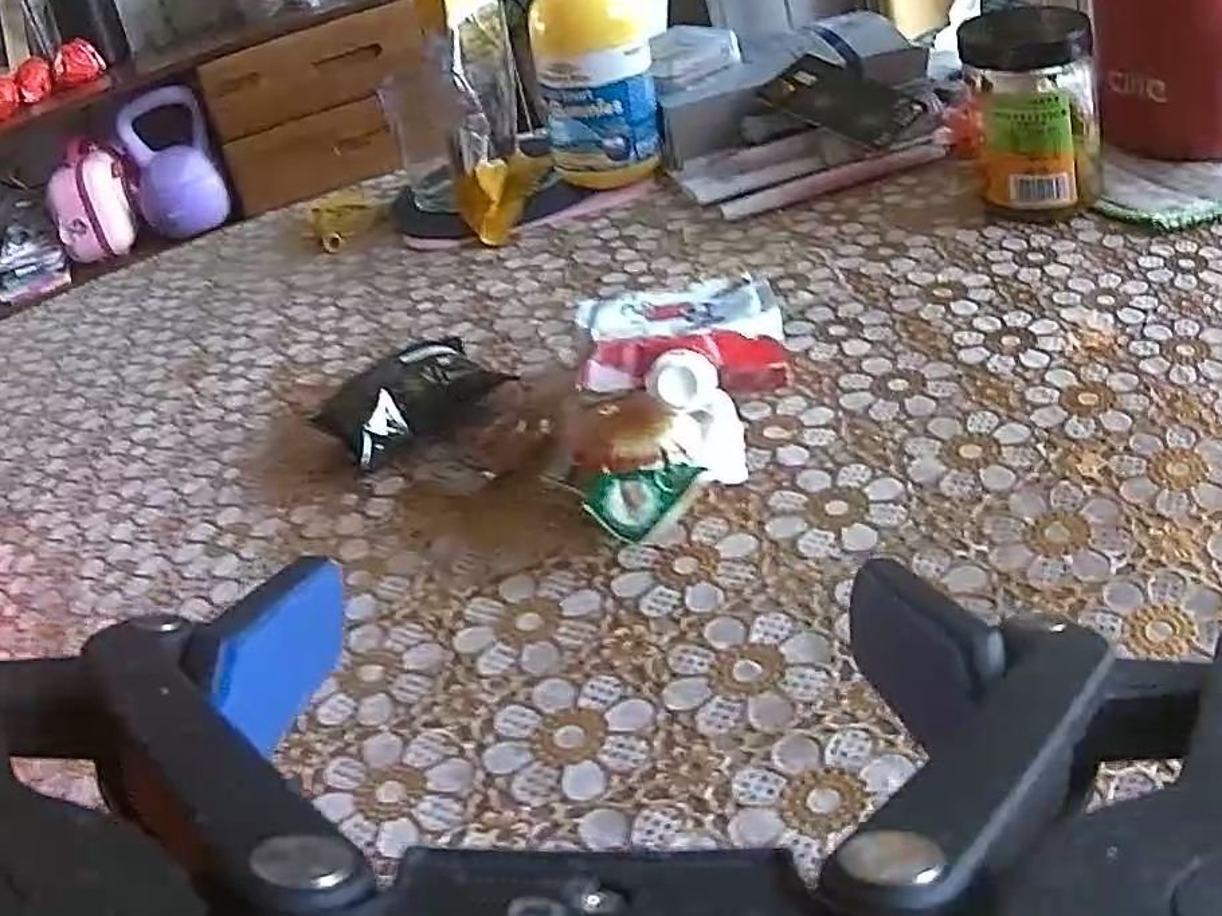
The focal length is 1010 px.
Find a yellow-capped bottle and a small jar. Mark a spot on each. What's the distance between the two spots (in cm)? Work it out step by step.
Yellow-capped bottle: pixel (588, 28), depth ≈ 47.3 cm
Small jar: pixel (1027, 58), depth ≈ 36.6 cm
Offset across the image ≈ 18.2 cm
Depth offset = 47.3 − 36.6 = 10.7 cm
Distance = √(offset across the image² + depth offset²) = √(18.2² + 10.7²) = 21.1 cm
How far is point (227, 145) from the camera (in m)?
1.516
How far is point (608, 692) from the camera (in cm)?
23.9
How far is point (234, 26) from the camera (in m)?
1.562
